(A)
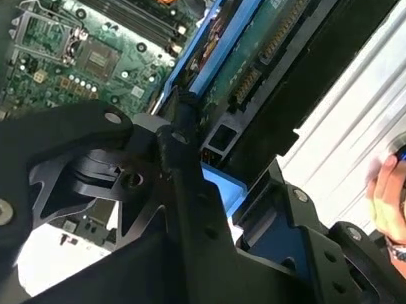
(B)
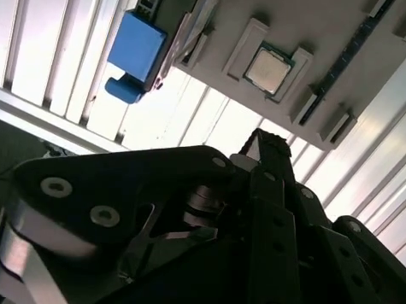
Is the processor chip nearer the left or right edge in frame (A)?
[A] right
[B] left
B

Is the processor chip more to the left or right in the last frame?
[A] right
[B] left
A

